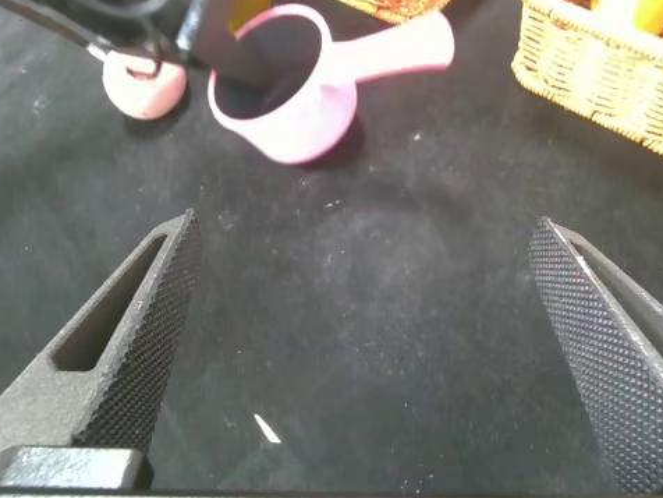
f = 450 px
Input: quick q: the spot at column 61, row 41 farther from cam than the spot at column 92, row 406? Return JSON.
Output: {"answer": true}
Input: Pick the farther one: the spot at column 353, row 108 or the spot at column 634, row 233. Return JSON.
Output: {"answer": "spot at column 353, row 108"}
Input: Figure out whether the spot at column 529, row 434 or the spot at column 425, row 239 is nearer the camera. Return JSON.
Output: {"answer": "spot at column 529, row 434"}
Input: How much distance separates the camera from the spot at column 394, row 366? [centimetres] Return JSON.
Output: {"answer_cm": 25.9}
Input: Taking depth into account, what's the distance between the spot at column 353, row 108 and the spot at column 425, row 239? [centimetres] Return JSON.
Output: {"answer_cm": 11.1}
